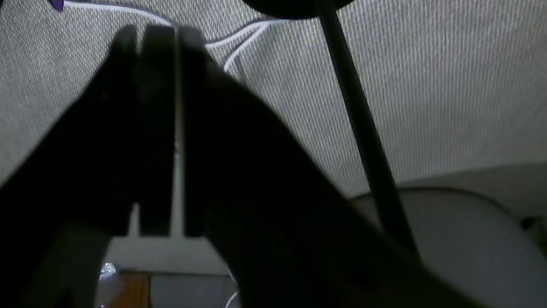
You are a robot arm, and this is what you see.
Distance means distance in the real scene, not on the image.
The Euclidean distance from pixel (297,55) to pixel (252,18) measures 9.8 cm.
Checking pixel (61,69) against pixel (480,94), the one with less depth is pixel (61,69).
Depth-wise, of pixel (520,133) and pixel (252,18), the nearer is pixel (252,18).
Seen from the camera, pixel (447,73) lies at a depth of 78.8 cm.
In this photo, of pixel (297,55) and pixel (543,139), the one closer to the camera is pixel (297,55).
